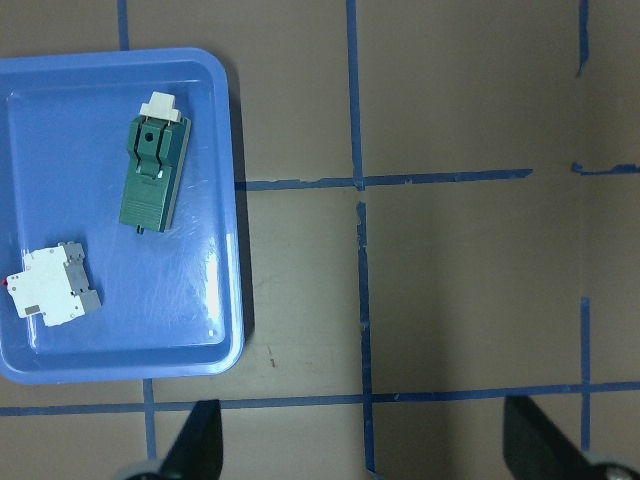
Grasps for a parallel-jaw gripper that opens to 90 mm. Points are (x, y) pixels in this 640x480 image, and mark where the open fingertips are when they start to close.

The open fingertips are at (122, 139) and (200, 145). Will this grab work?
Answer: Yes

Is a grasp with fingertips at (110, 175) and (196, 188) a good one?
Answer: Yes

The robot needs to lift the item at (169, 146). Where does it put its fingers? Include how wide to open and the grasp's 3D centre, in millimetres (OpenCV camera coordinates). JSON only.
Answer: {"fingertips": [[124, 158], [188, 173]], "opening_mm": 67, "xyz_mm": [-171, -78, 478]}

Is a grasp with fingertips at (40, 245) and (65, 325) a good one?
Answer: Yes

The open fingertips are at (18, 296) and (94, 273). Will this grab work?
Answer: Yes

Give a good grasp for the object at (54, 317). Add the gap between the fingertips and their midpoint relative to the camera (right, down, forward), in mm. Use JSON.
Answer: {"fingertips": [[44, 244], [65, 325]], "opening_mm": 89, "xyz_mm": [-286, 46, 494]}

